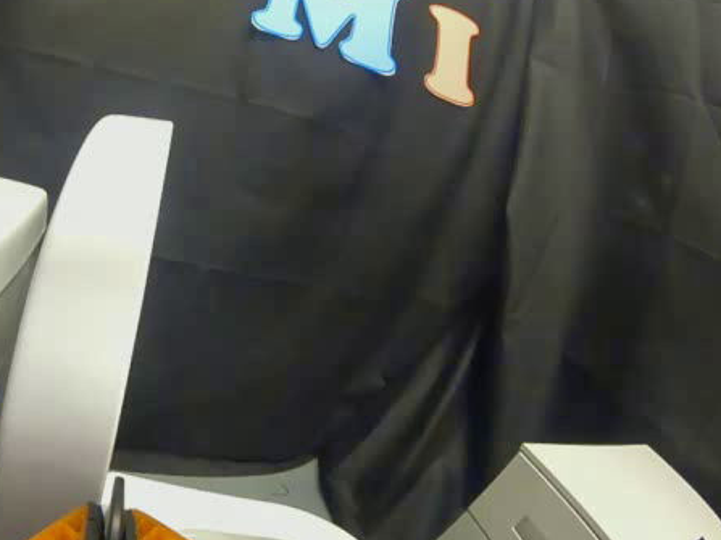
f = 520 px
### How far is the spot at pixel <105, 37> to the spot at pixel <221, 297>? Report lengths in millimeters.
That's roughly 728 mm.

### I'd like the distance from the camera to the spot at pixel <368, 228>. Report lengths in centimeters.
Looks like 136 cm.

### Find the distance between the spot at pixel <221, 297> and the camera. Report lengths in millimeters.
The depth is 1204 mm.

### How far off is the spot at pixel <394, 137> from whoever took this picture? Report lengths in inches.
It's roughly 52 in from the lens.

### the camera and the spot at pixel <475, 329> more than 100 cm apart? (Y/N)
Y

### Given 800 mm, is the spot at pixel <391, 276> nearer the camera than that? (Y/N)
N

